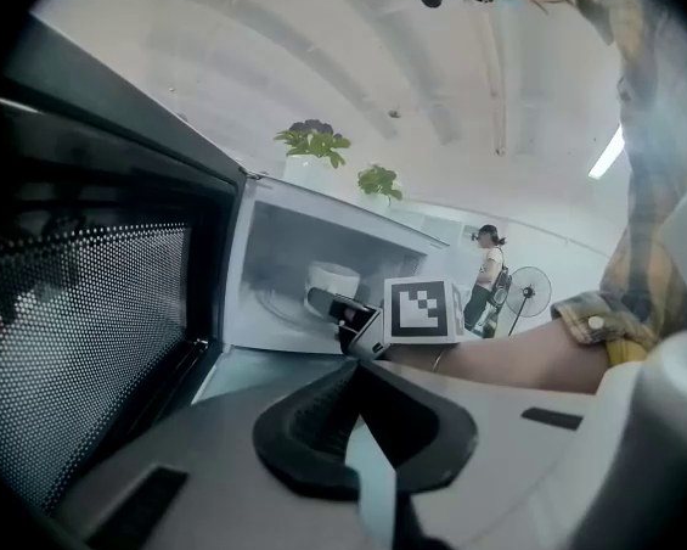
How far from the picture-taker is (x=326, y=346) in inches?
11.66

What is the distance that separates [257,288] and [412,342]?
0.326 metres

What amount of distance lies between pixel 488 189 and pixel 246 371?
3.942 metres

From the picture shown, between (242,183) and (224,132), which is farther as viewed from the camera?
(224,132)

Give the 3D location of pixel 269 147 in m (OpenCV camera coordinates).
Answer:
(-1.986, -3.298, 4.046)

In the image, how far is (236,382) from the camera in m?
0.204

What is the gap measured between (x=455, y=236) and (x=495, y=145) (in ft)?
6.239

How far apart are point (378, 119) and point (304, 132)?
3969 millimetres

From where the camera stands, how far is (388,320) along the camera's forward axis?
171 millimetres

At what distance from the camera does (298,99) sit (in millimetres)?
2817

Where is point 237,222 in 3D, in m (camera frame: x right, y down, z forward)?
(-0.128, -0.062, 0.200)

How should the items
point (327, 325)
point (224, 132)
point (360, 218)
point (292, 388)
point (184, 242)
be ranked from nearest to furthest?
point (292, 388) → point (184, 242) → point (360, 218) → point (327, 325) → point (224, 132)

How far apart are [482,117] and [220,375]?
3788 millimetres

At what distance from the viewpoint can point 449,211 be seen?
3158mm

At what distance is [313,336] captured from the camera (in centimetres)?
28.7

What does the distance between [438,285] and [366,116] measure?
4.241 meters

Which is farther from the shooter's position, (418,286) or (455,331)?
(418,286)

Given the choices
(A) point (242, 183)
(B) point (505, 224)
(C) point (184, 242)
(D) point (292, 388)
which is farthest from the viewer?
(B) point (505, 224)

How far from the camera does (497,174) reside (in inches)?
93.33

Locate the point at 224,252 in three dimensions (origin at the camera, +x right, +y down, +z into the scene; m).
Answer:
(-0.131, -0.024, 0.183)

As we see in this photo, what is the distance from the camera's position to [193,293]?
156mm

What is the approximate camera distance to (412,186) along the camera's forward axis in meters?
3.521

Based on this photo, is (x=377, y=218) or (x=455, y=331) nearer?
(x=455, y=331)
